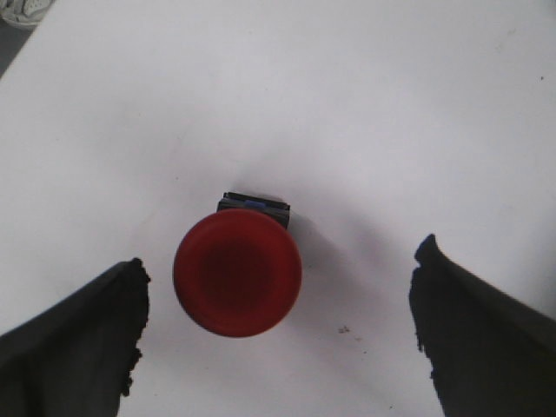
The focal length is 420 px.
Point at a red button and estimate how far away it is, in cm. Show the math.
Position in the image: (238, 261)
Edges: (174, 272), (301, 272)
Apparent size = 301 - 174 = 127 px
Actual size ~ 3.8 cm
Depth = focal length * actual size / apparent size = 420 * 3.8 / 127 = 12.6 cm
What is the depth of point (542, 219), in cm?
20.1
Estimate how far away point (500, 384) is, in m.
0.079
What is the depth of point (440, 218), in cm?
20.1
